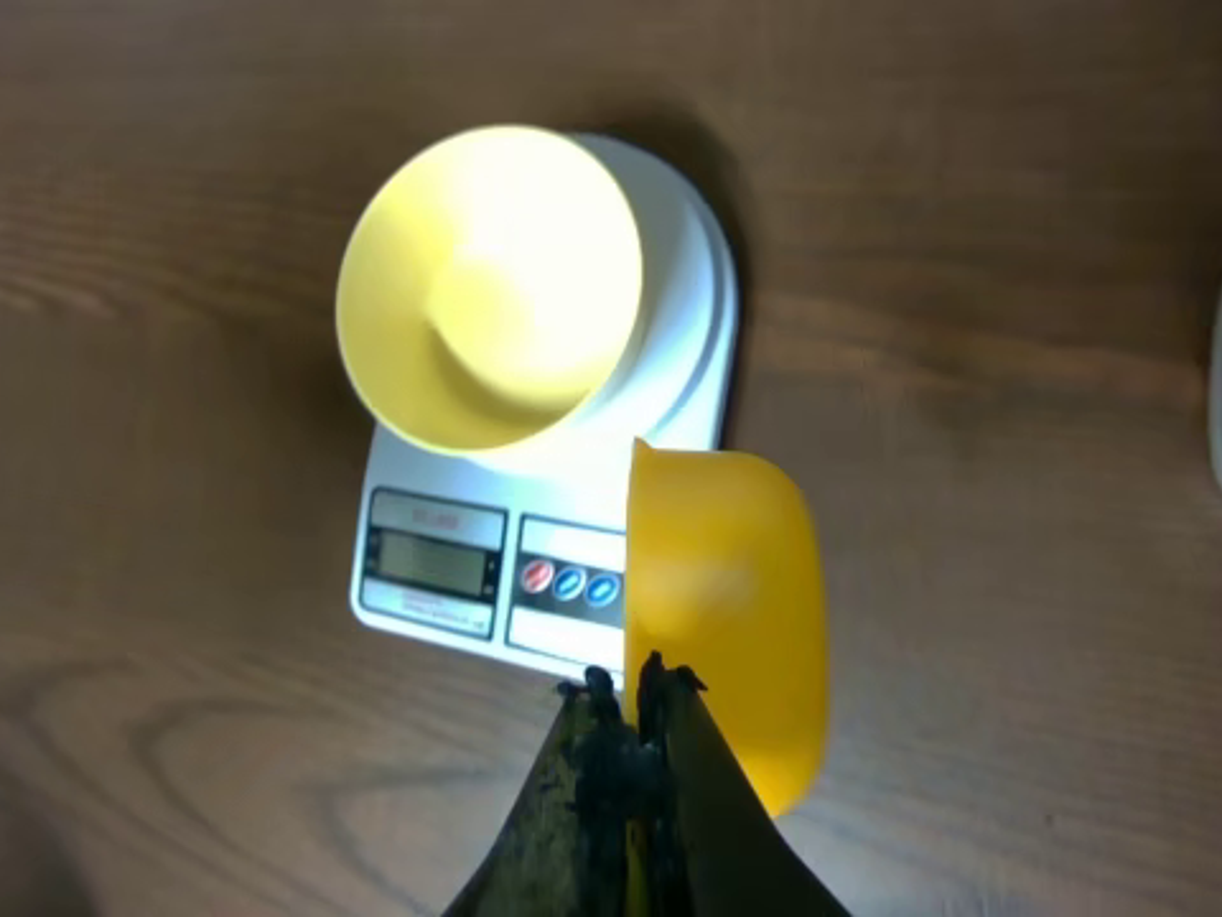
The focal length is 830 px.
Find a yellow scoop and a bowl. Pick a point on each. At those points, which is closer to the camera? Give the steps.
Yellow scoop: pixel (726, 587), depth ≈ 11.6 cm
Bowl: pixel (495, 263), depth ≈ 33.9 cm
Compare the depths: 11.6 < 33.9
Closer: yellow scoop
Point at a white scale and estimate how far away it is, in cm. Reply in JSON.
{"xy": [490, 576], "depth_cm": 34.6}
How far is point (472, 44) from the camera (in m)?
0.407
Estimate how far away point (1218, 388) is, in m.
0.229
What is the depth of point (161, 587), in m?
0.423
